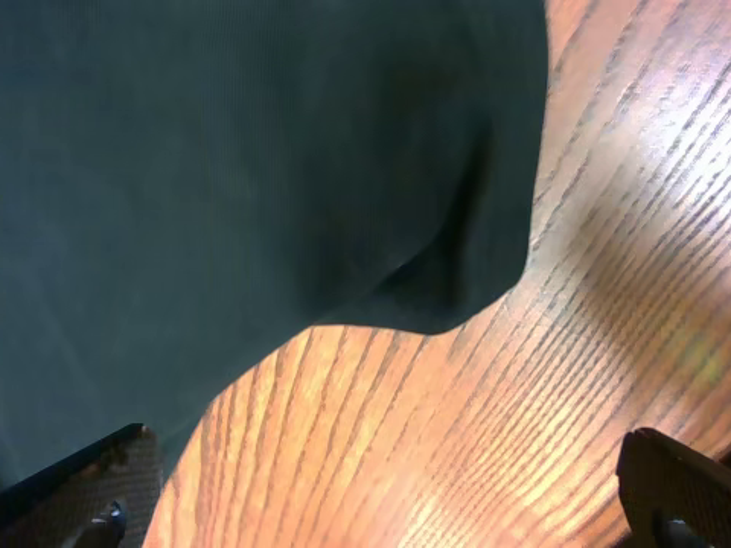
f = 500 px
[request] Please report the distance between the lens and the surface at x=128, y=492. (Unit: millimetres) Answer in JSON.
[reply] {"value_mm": 87}
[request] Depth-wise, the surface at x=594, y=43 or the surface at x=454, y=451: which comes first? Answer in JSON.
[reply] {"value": "surface at x=594, y=43"}
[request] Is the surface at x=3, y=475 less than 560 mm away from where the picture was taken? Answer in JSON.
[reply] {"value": true}
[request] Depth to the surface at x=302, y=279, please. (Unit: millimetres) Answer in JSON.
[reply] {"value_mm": 180}
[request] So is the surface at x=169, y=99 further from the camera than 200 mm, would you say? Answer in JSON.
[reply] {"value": false}
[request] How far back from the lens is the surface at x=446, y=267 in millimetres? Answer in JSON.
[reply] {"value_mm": 168}
